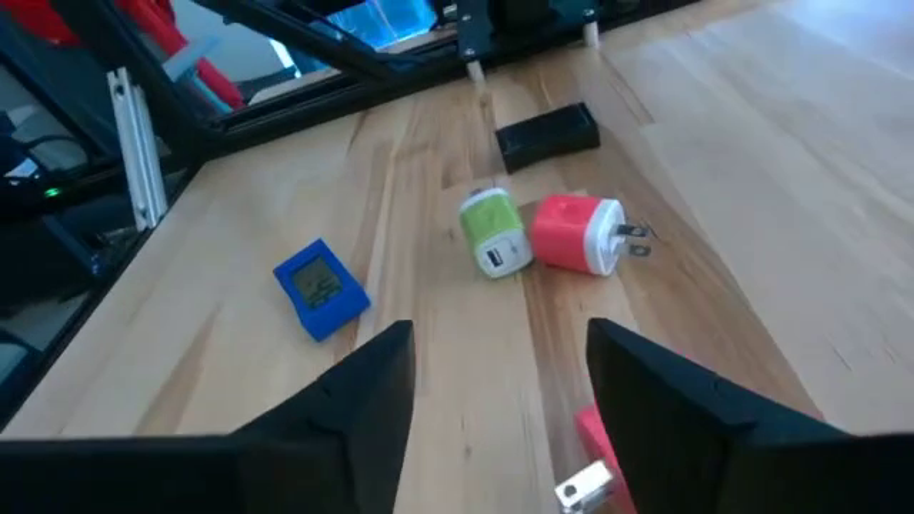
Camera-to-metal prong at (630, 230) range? 199 mm
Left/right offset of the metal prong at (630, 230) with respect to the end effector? 60 mm to the right
